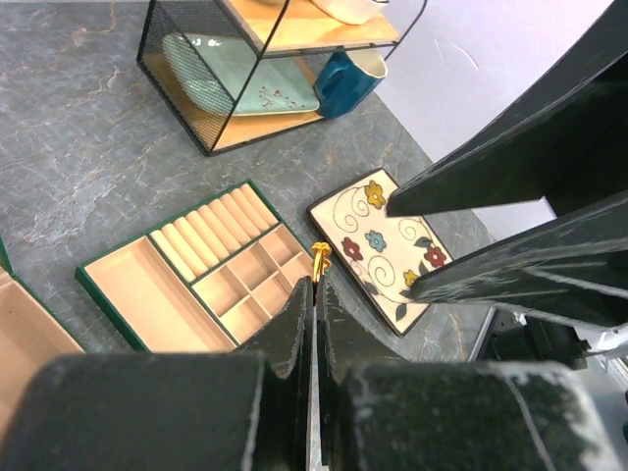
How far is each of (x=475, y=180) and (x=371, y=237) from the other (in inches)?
16.14

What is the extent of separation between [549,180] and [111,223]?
0.370 metres

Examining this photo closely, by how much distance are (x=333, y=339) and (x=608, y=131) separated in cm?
13.9

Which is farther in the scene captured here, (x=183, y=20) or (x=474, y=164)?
(x=183, y=20)

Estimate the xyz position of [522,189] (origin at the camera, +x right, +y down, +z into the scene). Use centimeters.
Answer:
(8.9, -2.1, 16.7)

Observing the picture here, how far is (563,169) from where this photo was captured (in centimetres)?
16.2

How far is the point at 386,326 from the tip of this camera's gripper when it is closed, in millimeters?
383

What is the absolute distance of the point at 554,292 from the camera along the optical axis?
0.148 meters

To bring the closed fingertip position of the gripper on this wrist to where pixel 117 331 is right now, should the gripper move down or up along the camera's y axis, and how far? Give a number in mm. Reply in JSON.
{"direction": "down", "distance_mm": 64}

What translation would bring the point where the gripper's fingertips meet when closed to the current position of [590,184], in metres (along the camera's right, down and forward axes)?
(0.113, -0.040, 0.007)

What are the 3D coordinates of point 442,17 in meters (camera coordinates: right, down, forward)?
(0.226, -0.406, 0.704)

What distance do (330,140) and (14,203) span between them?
43.5 cm

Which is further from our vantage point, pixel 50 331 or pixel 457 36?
pixel 457 36

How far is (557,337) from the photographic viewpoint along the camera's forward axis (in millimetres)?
510

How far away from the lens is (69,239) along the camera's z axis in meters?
0.347

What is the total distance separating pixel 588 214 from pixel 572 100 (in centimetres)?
4.2

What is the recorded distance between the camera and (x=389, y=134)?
2.465 feet

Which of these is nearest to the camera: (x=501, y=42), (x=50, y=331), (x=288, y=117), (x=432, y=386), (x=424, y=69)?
(x=432, y=386)

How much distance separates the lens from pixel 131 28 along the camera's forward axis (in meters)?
0.508

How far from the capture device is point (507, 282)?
0.136 m

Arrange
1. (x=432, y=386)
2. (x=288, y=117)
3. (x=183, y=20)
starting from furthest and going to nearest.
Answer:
(x=288, y=117) > (x=183, y=20) > (x=432, y=386)

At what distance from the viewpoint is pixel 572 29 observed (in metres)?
0.616

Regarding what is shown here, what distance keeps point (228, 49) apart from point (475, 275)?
41.3cm

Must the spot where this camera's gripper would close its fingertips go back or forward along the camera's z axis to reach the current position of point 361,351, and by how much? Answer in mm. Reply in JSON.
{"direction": "back", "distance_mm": 71}

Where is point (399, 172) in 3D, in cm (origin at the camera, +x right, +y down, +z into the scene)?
(14.8, -11.9, 71.0)

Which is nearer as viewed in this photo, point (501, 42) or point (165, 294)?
point (165, 294)

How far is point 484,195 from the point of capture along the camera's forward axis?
165 millimetres
